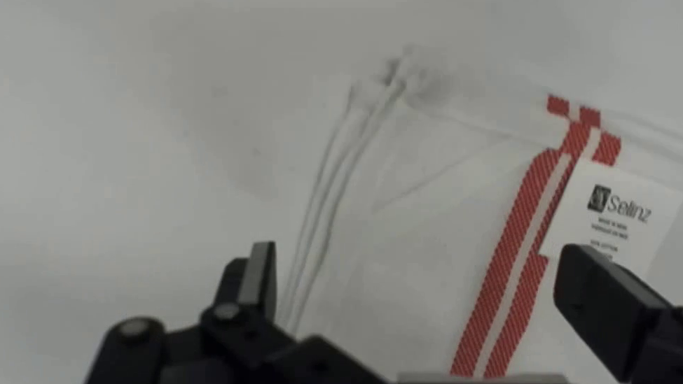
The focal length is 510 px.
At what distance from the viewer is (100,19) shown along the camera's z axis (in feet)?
0.540

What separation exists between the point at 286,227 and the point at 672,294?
16.9 cm

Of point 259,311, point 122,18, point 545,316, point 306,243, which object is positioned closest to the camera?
point 259,311

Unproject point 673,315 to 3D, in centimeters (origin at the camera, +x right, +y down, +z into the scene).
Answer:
(7.6, 2.8, 12.1)

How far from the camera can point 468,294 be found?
0.672ft

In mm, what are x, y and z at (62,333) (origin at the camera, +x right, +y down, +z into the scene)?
(-97, 49, 174)

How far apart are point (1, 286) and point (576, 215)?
0.703ft

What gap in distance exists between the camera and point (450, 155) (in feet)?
0.641

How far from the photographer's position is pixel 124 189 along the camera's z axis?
17.3cm

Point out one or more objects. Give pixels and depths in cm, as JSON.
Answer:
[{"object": "white tag", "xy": [619, 213], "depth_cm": 21.4}]

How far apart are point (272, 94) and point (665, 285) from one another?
183 millimetres

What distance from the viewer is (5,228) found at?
0.166 meters

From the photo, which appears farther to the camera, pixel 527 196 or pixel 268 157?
pixel 527 196

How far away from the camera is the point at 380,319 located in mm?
198

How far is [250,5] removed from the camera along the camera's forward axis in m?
0.174

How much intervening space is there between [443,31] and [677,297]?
0.153 meters

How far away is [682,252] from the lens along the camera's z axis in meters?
0.223
